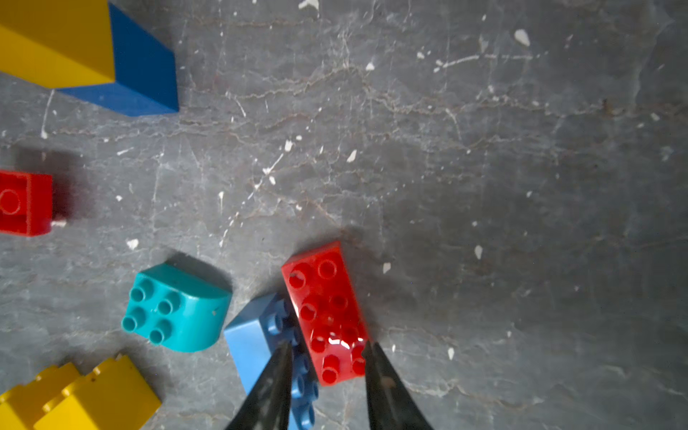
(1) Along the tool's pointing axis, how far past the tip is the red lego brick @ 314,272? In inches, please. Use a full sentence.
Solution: The approach-axis offset between the TCP and the red lego brick @ 314,272 is 1.4 in.
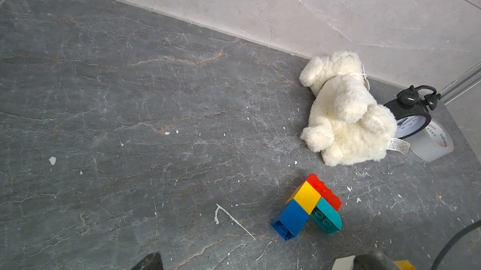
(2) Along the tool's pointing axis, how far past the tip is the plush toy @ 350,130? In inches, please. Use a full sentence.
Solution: The approach-axis offset between the TCP and the plush toy @ 350,130 is 10.9 in.
